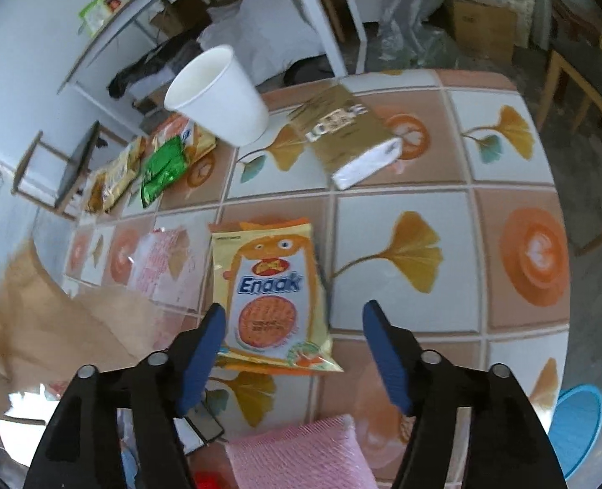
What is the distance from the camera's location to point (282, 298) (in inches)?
6.09

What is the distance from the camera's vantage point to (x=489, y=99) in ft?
0.496

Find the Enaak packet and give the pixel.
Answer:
[274,298]

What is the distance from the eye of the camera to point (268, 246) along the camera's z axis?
17.4cm

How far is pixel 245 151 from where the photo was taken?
0.226 meters

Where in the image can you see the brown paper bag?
[50, 324]

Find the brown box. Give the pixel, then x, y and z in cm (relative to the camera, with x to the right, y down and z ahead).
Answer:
[344,129], at (3.0, -7.8, 16.2)

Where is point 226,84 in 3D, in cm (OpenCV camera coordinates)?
(-5.9, -12.9, 17.2)

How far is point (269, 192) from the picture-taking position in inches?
7.83

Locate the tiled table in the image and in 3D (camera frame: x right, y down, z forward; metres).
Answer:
[406, 223], at (0.066, -0.013, 0.151)

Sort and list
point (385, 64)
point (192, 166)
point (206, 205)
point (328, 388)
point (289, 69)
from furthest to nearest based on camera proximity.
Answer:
1. point (289, 69)
2. point (385, 64)
3. point (192, 166)
4. point (206, 205)
5. point (328, 388)

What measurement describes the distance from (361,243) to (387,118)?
10.7 centimetres

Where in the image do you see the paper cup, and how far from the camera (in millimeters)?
[220,95], 177 millimeters

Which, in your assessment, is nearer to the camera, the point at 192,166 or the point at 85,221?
the point at 192,166

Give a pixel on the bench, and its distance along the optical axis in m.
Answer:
(447, 203), 0.145 m

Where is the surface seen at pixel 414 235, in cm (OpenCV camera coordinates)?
(6.9, -0.5, 14.7)

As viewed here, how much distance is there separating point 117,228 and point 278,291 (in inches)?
10.44

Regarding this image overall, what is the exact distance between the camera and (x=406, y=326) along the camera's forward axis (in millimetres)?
132

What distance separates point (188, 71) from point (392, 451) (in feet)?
1.082

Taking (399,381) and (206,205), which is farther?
(206,205)

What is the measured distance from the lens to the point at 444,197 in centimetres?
14.7

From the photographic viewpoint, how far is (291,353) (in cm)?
14.0

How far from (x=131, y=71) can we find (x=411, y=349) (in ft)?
4.526
